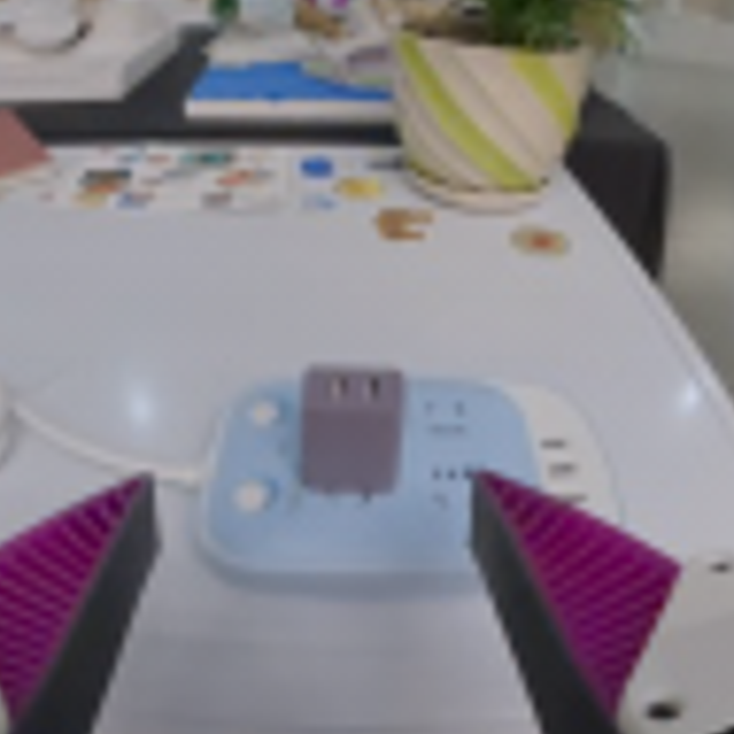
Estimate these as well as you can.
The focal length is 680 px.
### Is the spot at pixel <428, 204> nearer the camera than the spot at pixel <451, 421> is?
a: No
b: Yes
a

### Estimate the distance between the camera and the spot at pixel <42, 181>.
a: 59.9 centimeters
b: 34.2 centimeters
a

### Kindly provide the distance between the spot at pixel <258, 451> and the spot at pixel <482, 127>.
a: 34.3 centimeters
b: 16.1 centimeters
a

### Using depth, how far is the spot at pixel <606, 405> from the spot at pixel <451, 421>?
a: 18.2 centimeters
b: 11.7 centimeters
b

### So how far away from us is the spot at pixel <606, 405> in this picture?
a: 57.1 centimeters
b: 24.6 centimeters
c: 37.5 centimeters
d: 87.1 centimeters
c

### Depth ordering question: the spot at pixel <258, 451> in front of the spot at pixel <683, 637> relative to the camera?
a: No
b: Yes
a

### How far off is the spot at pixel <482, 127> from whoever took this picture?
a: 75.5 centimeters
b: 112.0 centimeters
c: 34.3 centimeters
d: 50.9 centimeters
d

